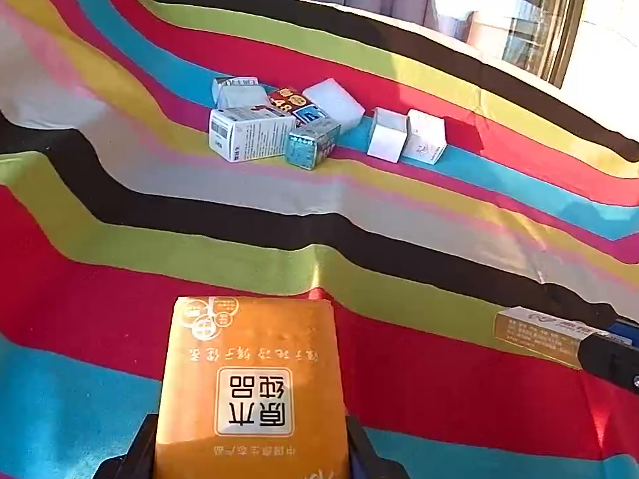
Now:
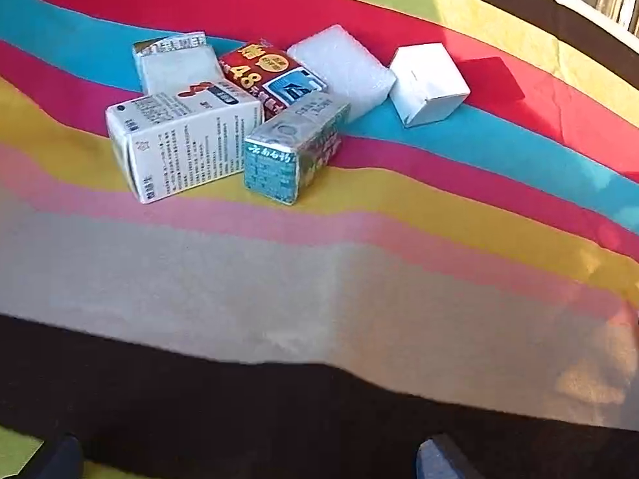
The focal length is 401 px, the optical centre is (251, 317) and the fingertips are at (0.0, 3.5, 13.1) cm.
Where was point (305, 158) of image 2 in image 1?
[318, 146]
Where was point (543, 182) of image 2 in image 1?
[455, 174]
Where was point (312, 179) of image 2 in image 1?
[320, 161]
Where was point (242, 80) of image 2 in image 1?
[281, 108]
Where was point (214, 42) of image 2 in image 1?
[261, 84]
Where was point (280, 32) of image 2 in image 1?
[297, 81]
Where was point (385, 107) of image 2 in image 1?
[360, 128]
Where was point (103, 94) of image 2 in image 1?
[194, 107]
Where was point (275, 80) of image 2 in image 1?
[299, 109]
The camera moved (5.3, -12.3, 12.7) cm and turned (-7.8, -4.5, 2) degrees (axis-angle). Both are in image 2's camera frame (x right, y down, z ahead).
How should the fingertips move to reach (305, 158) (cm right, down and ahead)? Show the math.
In image 1: (318, 146)
Lens distortion: too large to triangulate
Estimated depth ~ 16.6 cm
Right of the camera ~ 2.4 cm
Down from the camera ~ -7.0 cm
From the fingertips = (right, down, depth) - fingertips = (2.4, -7.0, 16.6) - (0.0, 3.5, 13.1) = (2.4, -10.5, 3.5) cm
Between the fingers? no
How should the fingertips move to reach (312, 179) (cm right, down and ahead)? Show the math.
In image 1: (320, 161)
Lens distortion: too large to triangulate
Estimated depth ~ 18.6 cm
Right of the camera ~ 3.0 cm
Down from the camera ~ -6.7 cm
From the fingertips = (right, down, depth) - fingertips = (3.0, -6.7, 18.6) - (0.0, 3.5, 13.1) = (3.0, -10.2, 5.5) cm
Between the fingers? no
